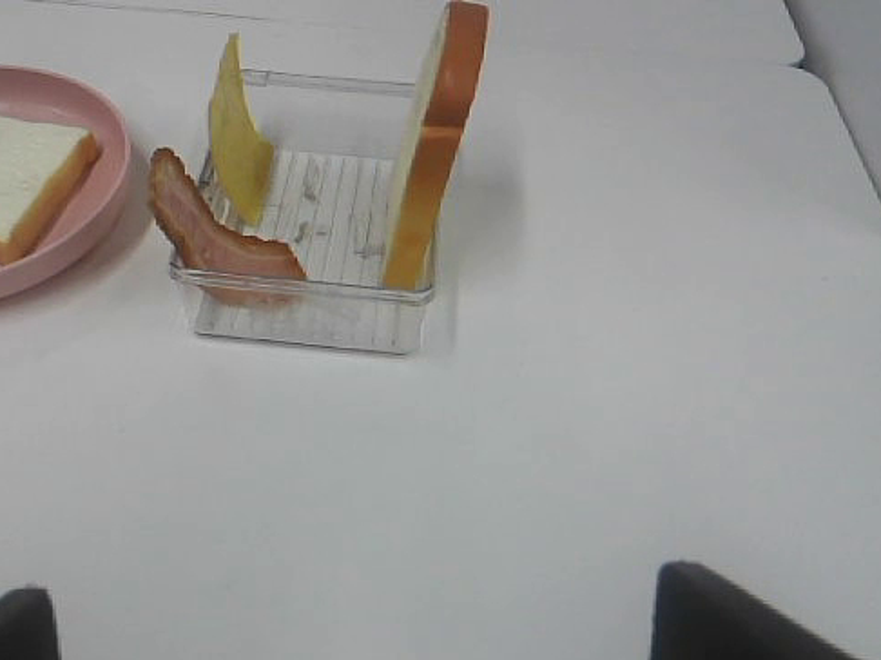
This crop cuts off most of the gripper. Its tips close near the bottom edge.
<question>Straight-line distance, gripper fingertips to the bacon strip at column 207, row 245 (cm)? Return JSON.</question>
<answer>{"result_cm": 37.2}</answer>
